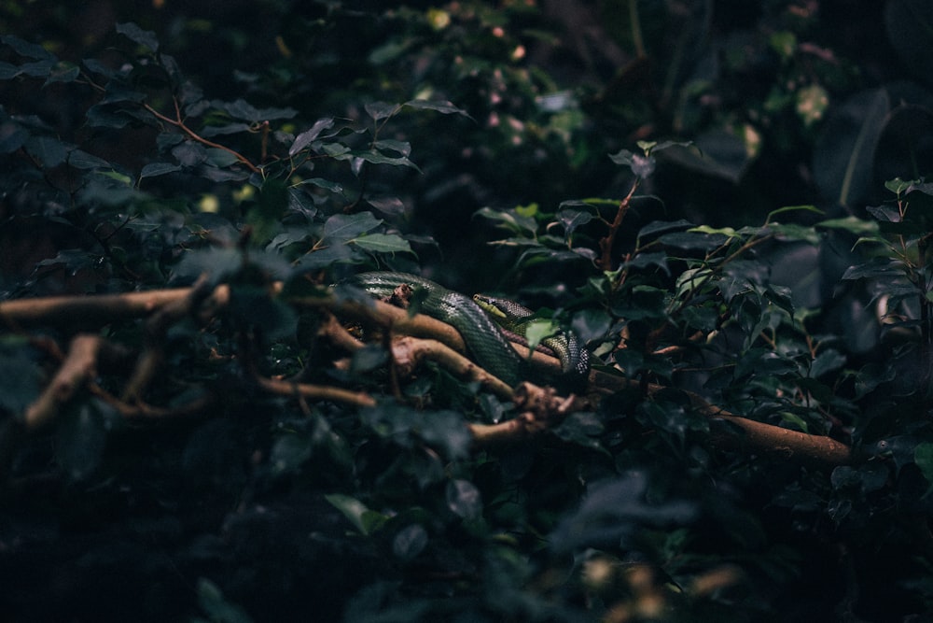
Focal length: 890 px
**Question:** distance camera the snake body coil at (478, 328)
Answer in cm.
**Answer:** ~74.2cm

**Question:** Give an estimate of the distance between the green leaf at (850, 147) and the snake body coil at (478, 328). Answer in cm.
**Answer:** ~69.9cm

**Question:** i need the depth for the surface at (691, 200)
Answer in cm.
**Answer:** ~130.0cm

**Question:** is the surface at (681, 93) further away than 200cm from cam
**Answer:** nope

